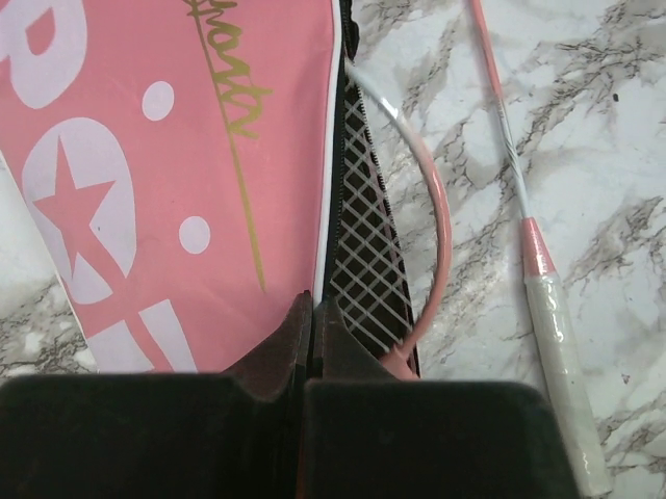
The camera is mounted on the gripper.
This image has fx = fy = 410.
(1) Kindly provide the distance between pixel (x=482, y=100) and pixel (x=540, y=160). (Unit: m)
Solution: Close to 0.07 m.
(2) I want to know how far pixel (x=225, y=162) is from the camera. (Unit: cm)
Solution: Approximately 20 cm.
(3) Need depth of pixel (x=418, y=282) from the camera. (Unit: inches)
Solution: Roughly 12 in from the viewpoint.
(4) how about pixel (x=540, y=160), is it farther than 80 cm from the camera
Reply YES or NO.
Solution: NO.
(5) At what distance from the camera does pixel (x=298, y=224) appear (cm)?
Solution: 17 cm or so.
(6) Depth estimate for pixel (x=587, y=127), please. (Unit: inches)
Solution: Pixel (x=587, y=127) sits about 13 in away.
